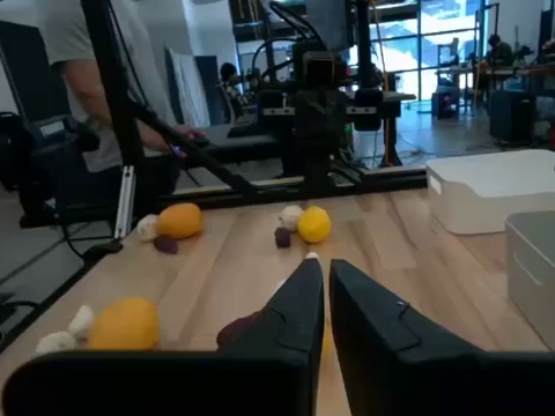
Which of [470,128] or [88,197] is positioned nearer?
[88,197]

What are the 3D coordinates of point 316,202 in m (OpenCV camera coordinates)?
(0.076, -0.010, 0.735)

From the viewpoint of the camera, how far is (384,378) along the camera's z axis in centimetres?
6.0

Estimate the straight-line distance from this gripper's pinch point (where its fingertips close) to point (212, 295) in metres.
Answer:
0.38

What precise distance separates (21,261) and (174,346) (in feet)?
9.66

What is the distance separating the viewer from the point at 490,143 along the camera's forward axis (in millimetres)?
3810

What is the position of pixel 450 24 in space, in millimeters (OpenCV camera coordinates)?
(1975, -2093, 4219)

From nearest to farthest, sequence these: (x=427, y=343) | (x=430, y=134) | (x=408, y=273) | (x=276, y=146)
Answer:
(x=427, y=343)
(x=408, y=273)
(x=276, y=146)
(x=430, y=134)

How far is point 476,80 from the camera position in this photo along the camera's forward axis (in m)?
4.21

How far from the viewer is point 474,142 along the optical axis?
3.89m

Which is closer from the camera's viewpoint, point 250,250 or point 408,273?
point 408,273

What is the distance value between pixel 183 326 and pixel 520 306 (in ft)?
1.12

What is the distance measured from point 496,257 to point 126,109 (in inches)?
26.03

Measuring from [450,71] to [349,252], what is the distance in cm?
457.3

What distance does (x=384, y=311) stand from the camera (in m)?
0.07

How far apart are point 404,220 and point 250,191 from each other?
311mm

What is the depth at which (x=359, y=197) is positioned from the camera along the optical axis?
73.9 centimetres

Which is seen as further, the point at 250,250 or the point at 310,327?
the point at 250,250

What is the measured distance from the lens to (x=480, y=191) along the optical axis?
0.59m

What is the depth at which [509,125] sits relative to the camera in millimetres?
3618

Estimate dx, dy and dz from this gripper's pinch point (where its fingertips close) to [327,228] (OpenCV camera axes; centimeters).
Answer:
(6.0, 1.1, 44.6)

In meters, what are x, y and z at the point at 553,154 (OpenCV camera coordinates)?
(0.435, -0.085, 0.574)

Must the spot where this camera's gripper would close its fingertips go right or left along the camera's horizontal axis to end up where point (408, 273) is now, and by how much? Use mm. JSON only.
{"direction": "right", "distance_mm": 143}

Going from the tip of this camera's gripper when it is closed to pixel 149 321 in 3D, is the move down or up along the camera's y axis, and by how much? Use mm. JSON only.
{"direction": "down", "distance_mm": 90}

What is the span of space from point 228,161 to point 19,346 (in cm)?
80.6

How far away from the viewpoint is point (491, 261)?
44.4cm

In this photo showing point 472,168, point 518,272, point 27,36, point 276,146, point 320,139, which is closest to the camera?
point 518,272
